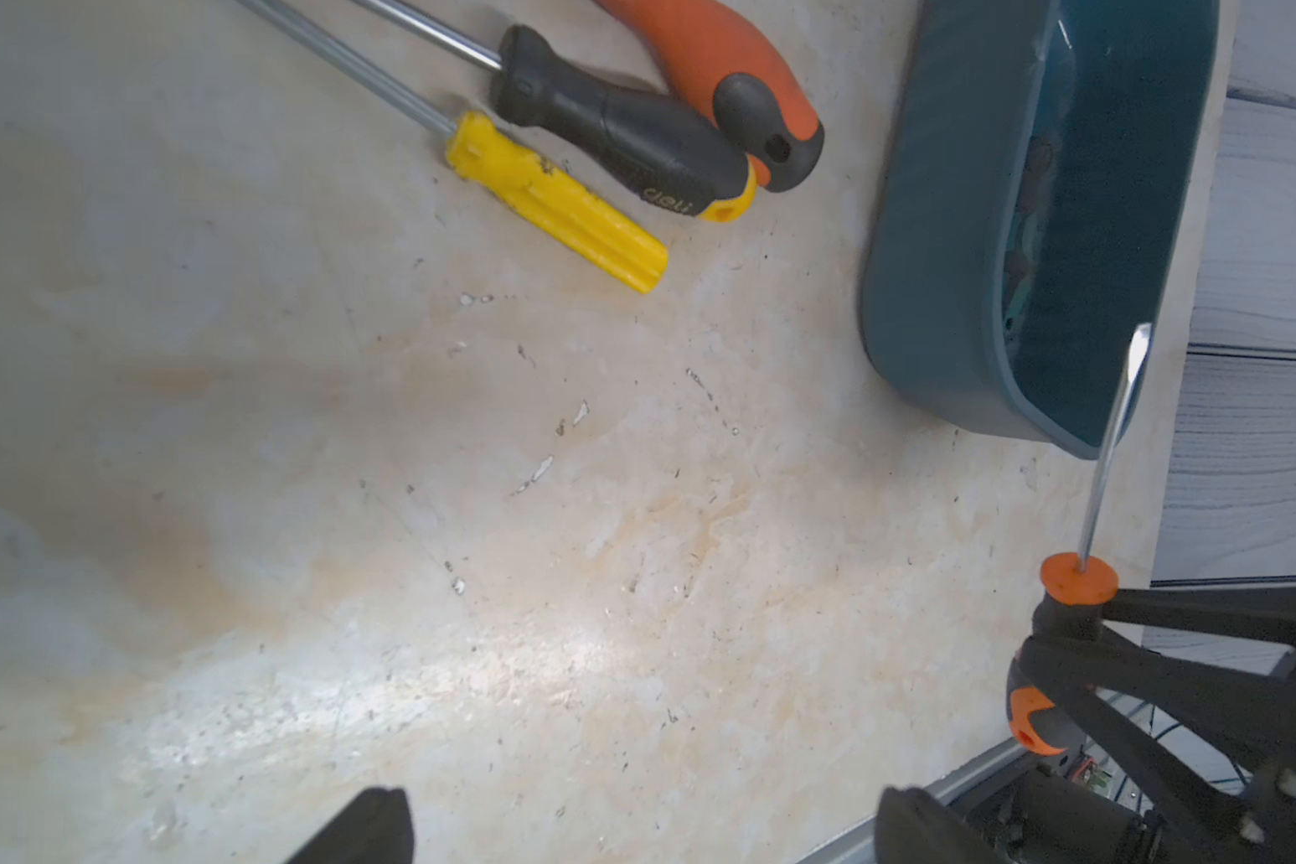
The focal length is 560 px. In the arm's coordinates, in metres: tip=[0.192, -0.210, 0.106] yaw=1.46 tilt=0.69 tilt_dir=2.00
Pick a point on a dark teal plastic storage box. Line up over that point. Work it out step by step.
Dark teal plastic storage box: pixel (934, 256)
Going straight down, the gripper lands at: (449, 623)
Gap right in the image ≈ 0.181 m
Gap up in the image ≈ 0.114 m
Image right, in the arm's axes = (cos(yaw), sin(yaw)) = (cos(1.46), sin(1.46)) = (0.111, 0.994)
Image up, in the arm's axes = (-sin(yaw), cos(yaw)) = (-0.994, 0.111)
Move = gap right × image right + gap up × image up = 0.181 × (0.111, 0.994) + 0.114 × (-0.994, 0.111) = (-0.093, 0.193) m
New position = tip + move = (0.192, -0.210) + (-0.093, 0.193) = (0.099, -0.017) m
Length of the move = √((-0.093)² + 0.193²) = 0.214 m
Lined up before moving (within 0.02 m)? 0.214 ≥ 0.02, so no
